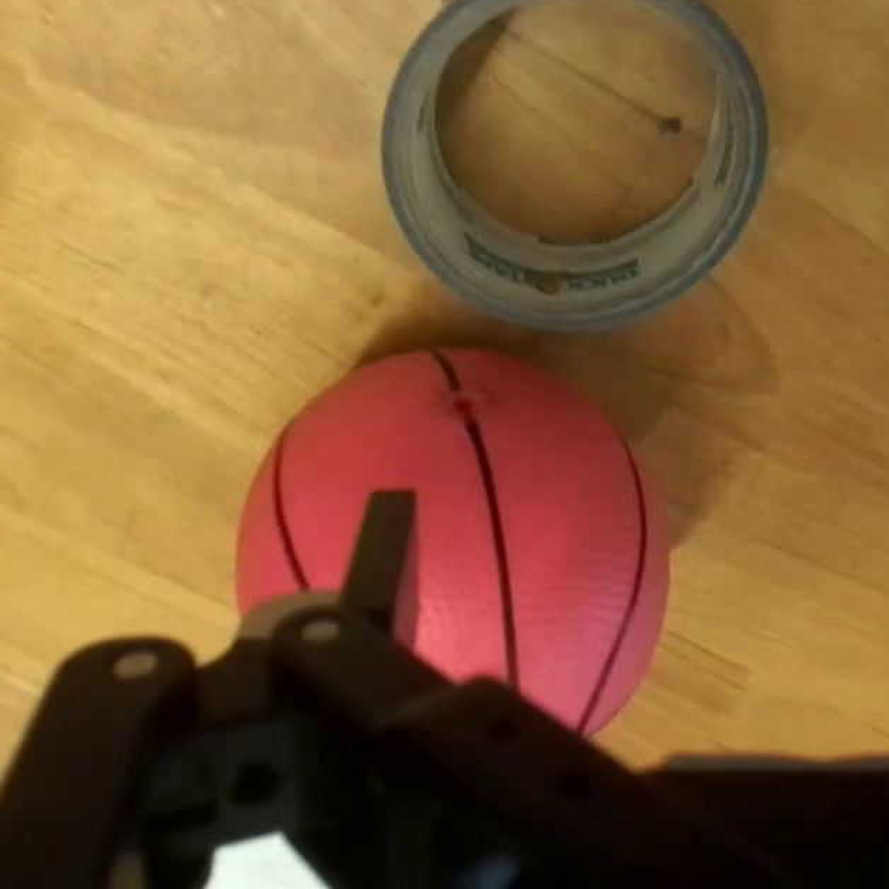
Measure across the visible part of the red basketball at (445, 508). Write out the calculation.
True span ≈ 10.5 cm
Endpoints: (272, 448), (665, 585)
Span in the image = √((665 - 272)² + (585 - 448)²) = 416 px
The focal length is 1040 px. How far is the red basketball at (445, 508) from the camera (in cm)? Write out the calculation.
Depth = focal length × true span / span in the image = 1040 × 10.5 / 416 = 26.2 cm
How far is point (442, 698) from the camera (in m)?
0.096
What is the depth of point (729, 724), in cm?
38.6
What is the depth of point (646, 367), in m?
0.325
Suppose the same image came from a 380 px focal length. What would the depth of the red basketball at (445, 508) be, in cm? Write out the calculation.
Depth = focal length × true span / span in the image = 380 × 10.5 / 416 = 9.6 cm
